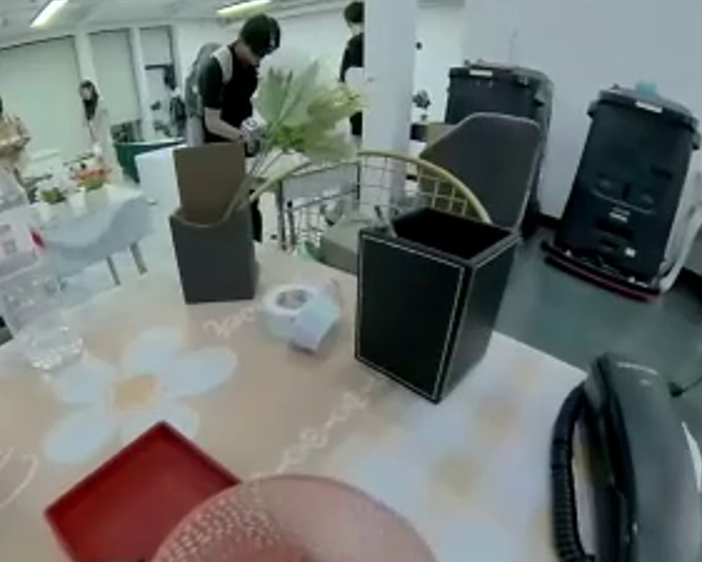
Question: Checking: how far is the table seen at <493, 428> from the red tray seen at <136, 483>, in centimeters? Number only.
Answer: 25.6

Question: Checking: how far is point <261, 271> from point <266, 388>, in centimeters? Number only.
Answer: 21.4

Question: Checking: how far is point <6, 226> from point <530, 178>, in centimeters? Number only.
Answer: 145.1

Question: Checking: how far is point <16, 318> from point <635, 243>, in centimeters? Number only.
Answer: 250.4

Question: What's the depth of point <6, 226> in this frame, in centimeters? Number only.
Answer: 24.4

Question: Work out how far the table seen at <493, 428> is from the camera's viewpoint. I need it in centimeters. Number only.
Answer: 25.8

